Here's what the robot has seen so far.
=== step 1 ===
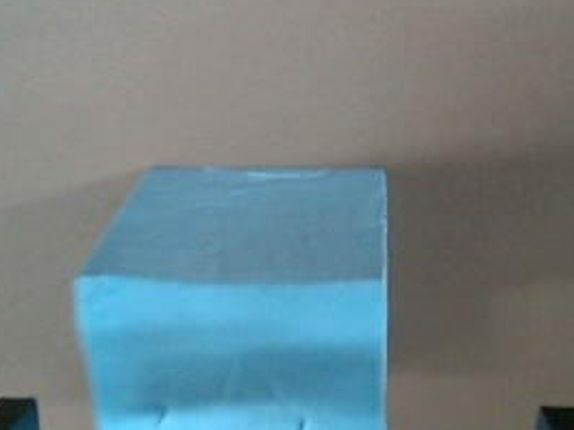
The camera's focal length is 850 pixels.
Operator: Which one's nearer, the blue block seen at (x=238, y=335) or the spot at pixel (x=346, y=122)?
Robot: blue block seen at (x=238, y=335)
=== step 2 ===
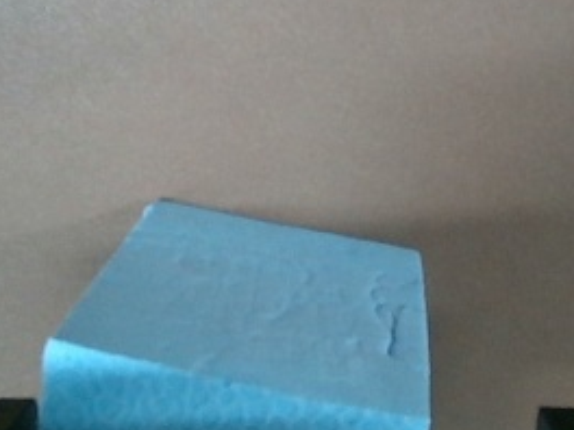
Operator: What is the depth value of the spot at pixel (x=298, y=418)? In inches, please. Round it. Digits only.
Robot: 5
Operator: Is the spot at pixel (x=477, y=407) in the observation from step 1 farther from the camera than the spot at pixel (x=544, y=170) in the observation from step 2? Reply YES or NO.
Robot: YES
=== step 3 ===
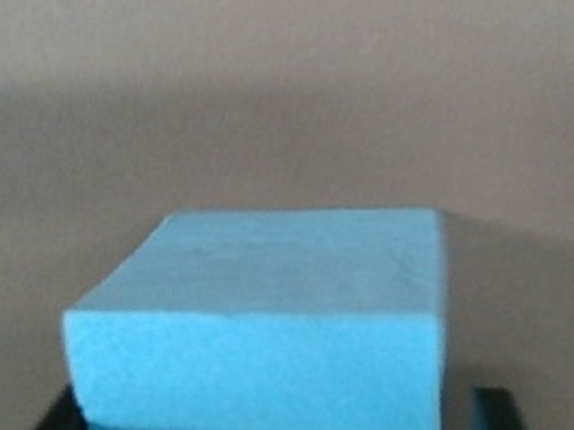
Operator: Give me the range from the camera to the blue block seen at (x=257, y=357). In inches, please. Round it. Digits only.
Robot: 5
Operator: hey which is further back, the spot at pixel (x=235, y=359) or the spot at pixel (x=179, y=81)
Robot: spot at pixel (x=179, y=81)
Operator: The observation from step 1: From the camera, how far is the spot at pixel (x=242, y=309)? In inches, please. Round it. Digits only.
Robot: 6
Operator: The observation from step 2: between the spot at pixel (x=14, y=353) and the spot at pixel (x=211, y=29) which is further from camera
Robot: spot at pixel (x=14, y=353)
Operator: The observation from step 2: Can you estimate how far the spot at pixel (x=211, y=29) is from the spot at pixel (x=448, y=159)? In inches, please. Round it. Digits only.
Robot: 2
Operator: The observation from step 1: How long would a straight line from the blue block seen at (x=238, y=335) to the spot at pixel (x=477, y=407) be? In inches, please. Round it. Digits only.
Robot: 4
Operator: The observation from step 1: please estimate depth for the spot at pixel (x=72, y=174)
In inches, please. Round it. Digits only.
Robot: 9
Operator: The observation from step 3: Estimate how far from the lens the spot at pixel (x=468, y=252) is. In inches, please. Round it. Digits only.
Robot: 7
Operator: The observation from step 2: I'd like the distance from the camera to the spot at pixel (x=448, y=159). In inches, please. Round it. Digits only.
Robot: 7
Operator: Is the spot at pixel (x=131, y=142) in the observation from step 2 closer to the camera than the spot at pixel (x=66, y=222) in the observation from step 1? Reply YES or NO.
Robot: YES
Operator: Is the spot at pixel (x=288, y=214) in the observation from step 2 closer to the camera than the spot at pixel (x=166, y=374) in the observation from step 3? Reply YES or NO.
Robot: NO
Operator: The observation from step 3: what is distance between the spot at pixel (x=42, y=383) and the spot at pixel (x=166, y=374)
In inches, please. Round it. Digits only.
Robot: 3
